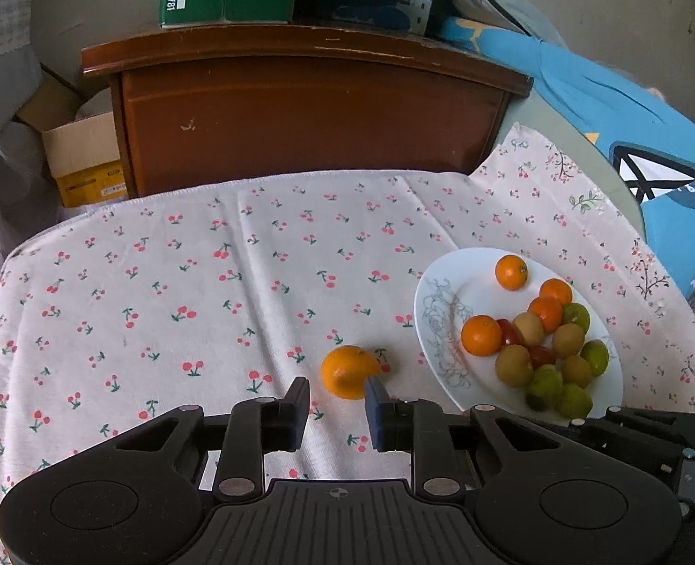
1. In this photo, does the spot at pixel (195, 360) lie less than 0.09 m from the point the shot was taken from?
Nope
2. Locate the loose orange and estimate the distance from the camera (m). Don't guess: give "n/a" if it isn't shown.
(347, 373), 0.195 m
3. For this image, is the camera closer to the brown cabinet at (311, 116) or not, when compared with the spot at pixel (247, 448)? Don't guess: give "n/a" if it isn't shown.
Nope
4. Where in the image can you see a cardboard box? Don't guess: give "n/a" if it isn't shown.
(82, 154)
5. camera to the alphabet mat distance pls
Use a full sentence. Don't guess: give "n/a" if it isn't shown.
n/a
6. the depth at the spot at pixel (577, 290)? Use a full sentence.
From where the picture was taken, the spot at pixel (577, 290) is about 0.332 m away.
